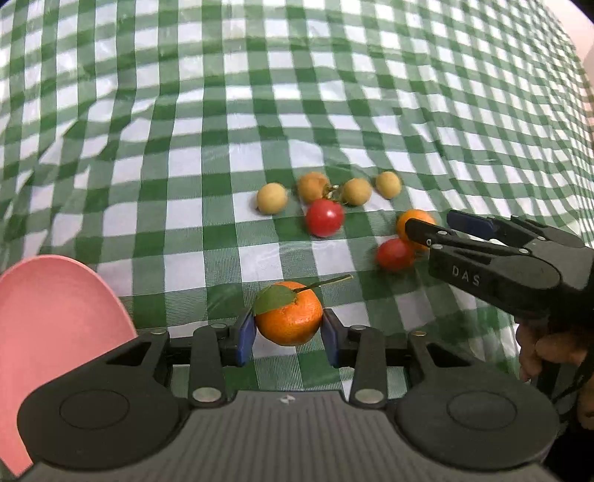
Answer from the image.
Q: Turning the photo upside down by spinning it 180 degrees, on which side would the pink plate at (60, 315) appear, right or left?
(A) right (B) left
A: A
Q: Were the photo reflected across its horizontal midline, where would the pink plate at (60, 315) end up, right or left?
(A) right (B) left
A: B
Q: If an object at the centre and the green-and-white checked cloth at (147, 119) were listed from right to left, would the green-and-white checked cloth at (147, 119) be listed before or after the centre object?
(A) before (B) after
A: B
